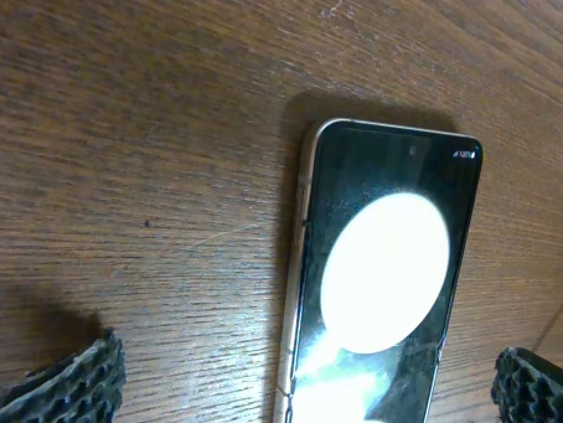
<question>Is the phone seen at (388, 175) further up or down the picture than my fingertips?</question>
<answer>up</answer>
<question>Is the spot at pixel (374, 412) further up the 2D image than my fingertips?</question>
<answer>no</answer>
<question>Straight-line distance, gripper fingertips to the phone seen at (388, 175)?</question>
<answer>around 60 mm</answer>
